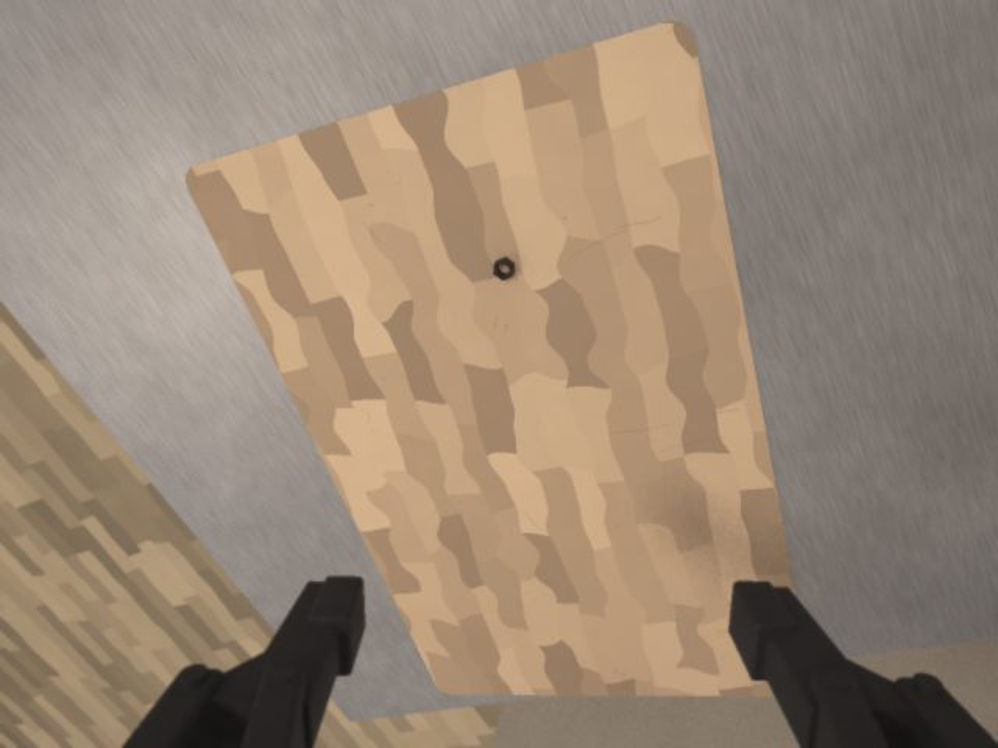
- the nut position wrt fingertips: Left by 0.011 meters, up by 0.038 meters and forward by 0.234 meters.
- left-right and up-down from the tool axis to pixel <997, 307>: Right by 0.205 meters and up by 0.030 meters.
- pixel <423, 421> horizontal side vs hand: Left.
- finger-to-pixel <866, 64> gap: 0.254 meters.
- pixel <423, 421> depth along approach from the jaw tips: 0.274 meters.
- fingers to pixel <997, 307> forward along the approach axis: 0.187 meters.
